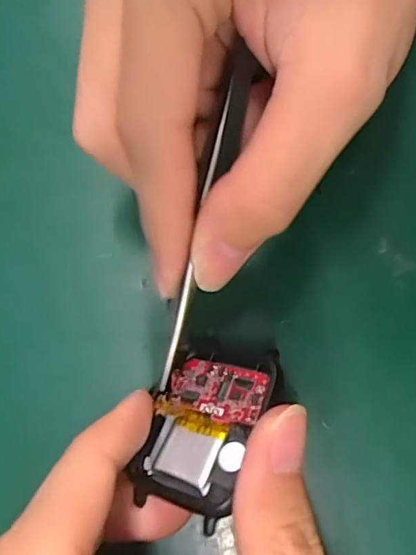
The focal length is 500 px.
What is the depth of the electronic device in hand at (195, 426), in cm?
14.2
